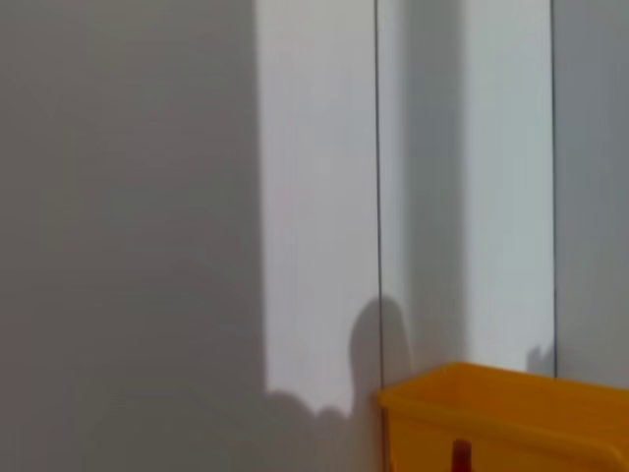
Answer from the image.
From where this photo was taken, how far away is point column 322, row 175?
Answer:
45.9 centimetres
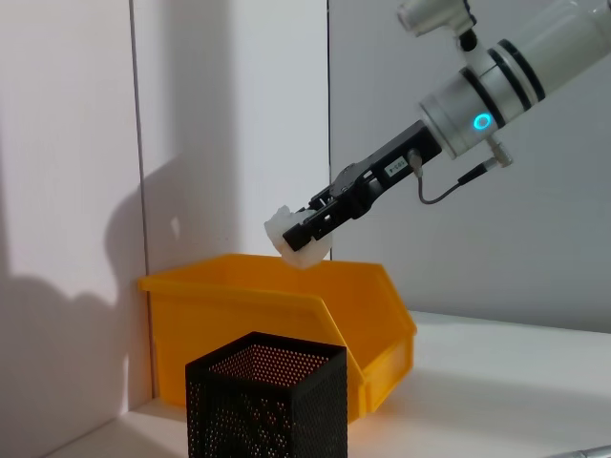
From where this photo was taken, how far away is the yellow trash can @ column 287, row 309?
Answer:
44.9 centimetres
